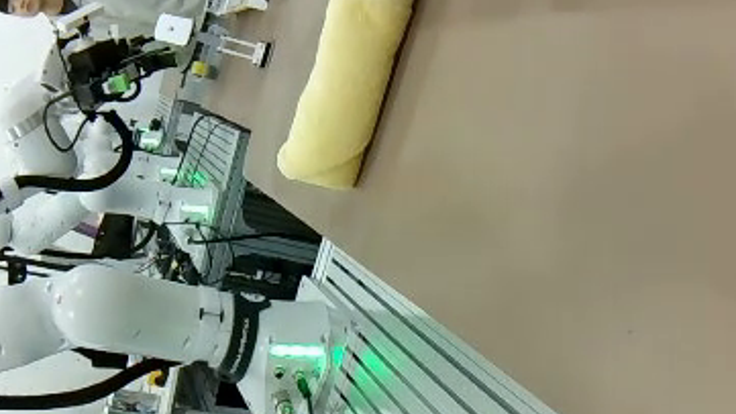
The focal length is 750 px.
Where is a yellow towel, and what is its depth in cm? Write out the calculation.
Location: (372, 3)
Endpoints: (315, 67), (385, 90)
Span in pixels = sqrt((385 - 315)**2 + (90 - 67)**2) = 74 px
Actual span ~ 6.8 cm
Distance from the camera = focal length * actual span / span in pixels = 750 * 6.8 / 74 = 68.9 cm
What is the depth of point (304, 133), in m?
0.684
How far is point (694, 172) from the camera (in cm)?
34.0
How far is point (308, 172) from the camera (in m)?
0.694
